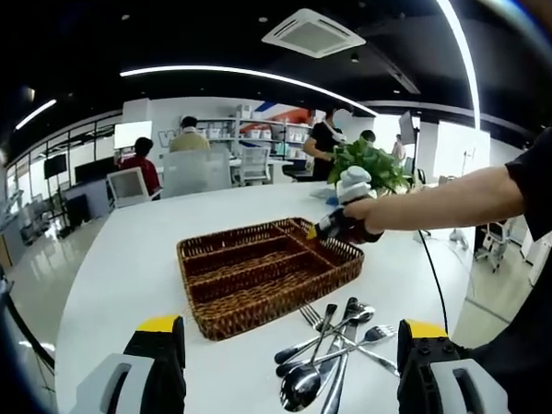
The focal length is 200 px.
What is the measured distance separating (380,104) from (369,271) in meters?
5.656

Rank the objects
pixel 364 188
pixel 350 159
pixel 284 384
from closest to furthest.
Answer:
pixel 284 384 < pixel 364 188 < pixel 350 159

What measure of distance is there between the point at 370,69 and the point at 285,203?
3.954 metres

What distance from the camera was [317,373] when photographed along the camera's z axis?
173 mm

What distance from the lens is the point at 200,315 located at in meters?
0.209

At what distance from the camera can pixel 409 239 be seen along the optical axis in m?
0.552

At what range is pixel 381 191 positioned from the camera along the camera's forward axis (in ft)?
2.398

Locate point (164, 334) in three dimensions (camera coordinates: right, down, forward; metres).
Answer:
(-0.056, 0.059, 0.068)

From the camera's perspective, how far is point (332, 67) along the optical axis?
10.340ft

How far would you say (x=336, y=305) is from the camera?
294 millimetres

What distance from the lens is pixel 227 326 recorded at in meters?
0.225

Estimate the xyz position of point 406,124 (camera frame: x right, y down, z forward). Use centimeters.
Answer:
(139.3, -95.3, 163.5)

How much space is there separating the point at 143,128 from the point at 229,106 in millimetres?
2074

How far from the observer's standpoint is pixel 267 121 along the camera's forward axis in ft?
14.204

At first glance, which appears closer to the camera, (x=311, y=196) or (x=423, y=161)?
(x=311, y=196)

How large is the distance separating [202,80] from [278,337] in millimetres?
4836

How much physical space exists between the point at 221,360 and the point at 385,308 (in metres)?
0.290

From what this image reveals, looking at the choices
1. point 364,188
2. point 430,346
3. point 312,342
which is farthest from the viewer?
point 364,188

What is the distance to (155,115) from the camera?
11.119ft

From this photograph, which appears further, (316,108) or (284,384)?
(316,108)

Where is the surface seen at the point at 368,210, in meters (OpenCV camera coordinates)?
(0.163, 0.005, 0.318)

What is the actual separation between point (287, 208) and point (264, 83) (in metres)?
4.484

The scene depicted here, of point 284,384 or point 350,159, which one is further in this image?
point 350,159
